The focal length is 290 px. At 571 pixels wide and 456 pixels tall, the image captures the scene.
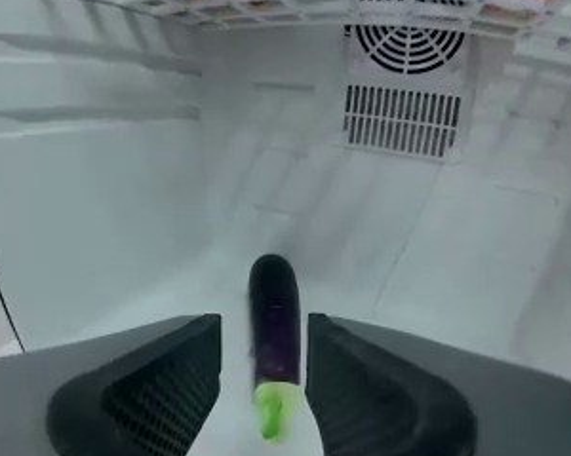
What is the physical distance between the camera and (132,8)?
0.14 metres

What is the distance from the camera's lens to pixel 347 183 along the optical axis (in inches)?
9.49

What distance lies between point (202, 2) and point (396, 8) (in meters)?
0.12

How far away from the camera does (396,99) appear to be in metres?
0.20

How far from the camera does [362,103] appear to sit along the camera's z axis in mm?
211

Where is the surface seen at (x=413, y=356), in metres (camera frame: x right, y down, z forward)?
(0.036, 0.037, 0.078)

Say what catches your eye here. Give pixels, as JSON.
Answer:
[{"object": "dark purple eggplant", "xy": [276, 316]}]

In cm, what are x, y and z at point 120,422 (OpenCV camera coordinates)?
(-3.6, 4.6, 5.6)

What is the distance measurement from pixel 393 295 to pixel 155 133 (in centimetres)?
25.2

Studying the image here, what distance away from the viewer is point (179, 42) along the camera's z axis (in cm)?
19.5

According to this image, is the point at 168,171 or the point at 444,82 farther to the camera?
the point at 168,171

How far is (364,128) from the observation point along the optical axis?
21.8cm

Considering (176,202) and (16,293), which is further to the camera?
(176,202)

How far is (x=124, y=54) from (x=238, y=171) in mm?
150

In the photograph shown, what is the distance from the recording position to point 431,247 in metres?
0.23

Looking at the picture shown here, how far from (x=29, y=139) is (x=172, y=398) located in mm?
153

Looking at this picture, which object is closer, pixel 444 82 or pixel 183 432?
pixel 183 432

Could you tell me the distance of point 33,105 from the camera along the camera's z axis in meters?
0.12
